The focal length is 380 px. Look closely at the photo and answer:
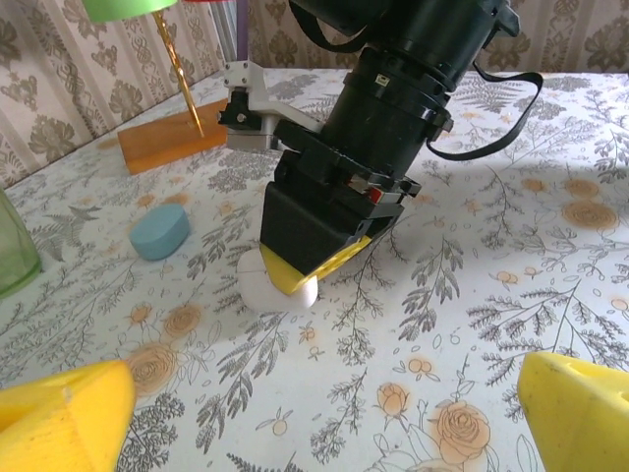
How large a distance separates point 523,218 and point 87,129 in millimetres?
621

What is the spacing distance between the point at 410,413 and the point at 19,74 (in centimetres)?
62.0

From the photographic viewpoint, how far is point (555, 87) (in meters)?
0.513

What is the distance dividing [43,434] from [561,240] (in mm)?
332

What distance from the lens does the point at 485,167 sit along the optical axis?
38.8 cm

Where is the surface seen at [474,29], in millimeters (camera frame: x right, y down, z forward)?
(78, -103, 190)

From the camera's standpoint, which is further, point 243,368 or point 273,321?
point 273,321

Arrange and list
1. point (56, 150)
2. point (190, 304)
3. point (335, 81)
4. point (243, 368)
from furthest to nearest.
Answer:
point (335, 81), point (56, 150), point (190, 304), point (243, 368)

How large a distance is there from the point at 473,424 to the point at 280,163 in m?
0.177

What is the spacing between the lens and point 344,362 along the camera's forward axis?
0.791 ft

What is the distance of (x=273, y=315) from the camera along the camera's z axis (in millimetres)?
278

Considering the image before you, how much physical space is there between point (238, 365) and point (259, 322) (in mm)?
36

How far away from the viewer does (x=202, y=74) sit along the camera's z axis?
785mm

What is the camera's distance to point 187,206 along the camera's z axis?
0.407 meters

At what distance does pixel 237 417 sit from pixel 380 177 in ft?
0.523

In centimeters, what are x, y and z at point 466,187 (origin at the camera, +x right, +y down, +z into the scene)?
(14.3, -4.7, 36.7)

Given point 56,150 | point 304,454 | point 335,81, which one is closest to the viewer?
point 304,454

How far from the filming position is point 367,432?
207 millimetres

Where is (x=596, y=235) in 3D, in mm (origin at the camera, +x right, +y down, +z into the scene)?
(217, -1, 295)

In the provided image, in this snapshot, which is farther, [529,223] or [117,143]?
[117,143]

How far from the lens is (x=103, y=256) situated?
35.9cm

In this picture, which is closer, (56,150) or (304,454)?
(304,454)

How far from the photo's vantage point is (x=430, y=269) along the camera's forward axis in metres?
0.291
